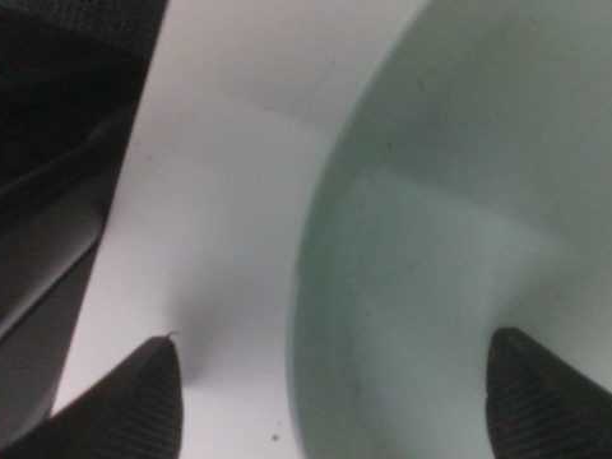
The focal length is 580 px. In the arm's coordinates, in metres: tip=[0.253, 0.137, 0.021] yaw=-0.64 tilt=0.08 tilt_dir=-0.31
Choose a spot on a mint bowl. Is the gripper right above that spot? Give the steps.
Mint bowl: pixel (506, 191)
Where the gripper would land: (328, 351)
Error right in the image ≈ 0.037 m
Error up in the image ≈ 0.035 m
Image right, in the arm's axes = (cos(yaw), sin(yaw)) = (cos(-0.64), sin(-0.64)) = (0.802, -0.597)
Image up, in the arm's axes = (-sin(yaw), cos(yaw)) = (0.597, 0.802)
Move = error right · image right + error up · image up = 0.037 · (0.802, -0.597) + 0.035 · (0.597, 0.802) = (0.051, 0.006) m
Target = tip + move = (0.253, 0.137) + (0.051, 0.006) = (0.304, 0.143) m
Length of the move = √(0.051² + 0.006²) = 0.051 m
Lined up (within 0.02 m)? 0.051 ≥ 0.02, so no
